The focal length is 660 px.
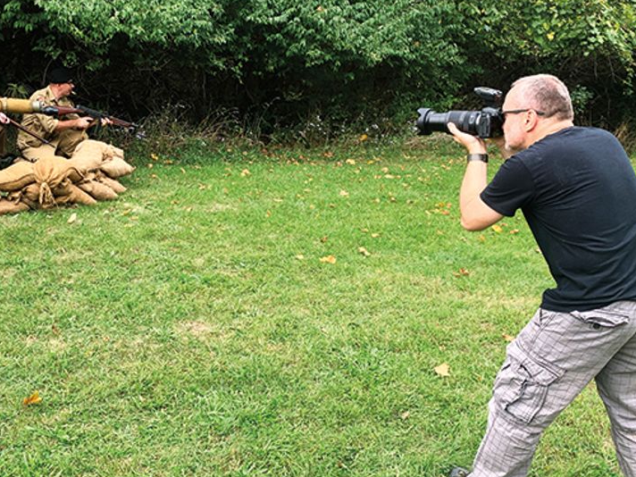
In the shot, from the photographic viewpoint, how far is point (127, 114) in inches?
438

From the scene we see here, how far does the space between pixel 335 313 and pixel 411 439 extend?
1.55 m

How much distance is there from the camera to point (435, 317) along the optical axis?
4984mm

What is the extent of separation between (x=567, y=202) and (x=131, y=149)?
26.9 ft

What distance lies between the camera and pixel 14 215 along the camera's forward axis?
20.7 ft

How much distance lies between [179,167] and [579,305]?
7.54 m

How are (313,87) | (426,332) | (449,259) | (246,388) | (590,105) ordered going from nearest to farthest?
(246,388) → (426,332) → (449,259) → (313,87) → (590,105)

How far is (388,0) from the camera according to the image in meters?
11.6

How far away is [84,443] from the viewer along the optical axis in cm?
304

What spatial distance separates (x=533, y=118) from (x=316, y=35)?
27.3ft

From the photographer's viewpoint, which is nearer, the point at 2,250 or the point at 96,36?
the point at 2,250

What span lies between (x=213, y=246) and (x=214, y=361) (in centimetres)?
221

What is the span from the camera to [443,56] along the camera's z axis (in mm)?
12948

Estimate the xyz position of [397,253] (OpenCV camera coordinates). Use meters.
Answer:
(0.74, 0.14, 6.46)

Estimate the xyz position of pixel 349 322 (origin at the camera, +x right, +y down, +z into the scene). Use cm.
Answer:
(22, 59, 475)

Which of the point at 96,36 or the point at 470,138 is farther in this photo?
the point at 96,36

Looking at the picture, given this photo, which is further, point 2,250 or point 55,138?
point 55,138

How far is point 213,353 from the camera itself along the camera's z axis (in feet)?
13.3

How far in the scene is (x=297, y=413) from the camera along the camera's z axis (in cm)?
353

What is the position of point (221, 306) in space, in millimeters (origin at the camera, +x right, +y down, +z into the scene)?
(-705, 495, 4742)

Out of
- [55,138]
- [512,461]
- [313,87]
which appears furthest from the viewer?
[313,87]

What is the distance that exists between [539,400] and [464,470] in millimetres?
706

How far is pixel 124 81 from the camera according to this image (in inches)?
426
